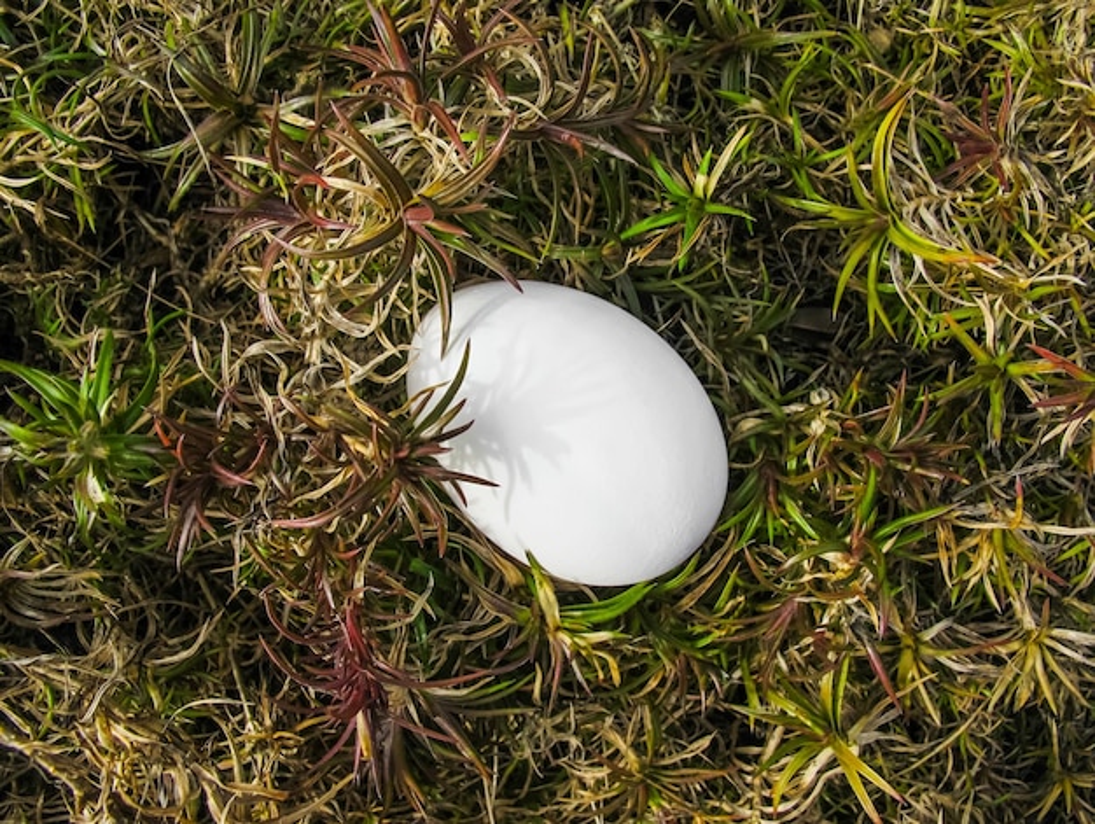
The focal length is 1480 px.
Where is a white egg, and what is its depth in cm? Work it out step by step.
Pixel: (576, 432)
Edge pixels: (453, 296), (688, 555)
Size in pixels = sqrt((688 - 453)^2 + (555 - 296)^2) = 350 px
Actual size ≈ 5.5 cm
Depth = focal length * actual size / size in pixels = 1480 * 5.5 / 350 = 23.3 cm
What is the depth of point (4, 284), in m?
0.258
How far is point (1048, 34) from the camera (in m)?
0.259
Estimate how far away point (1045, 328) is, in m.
0.255
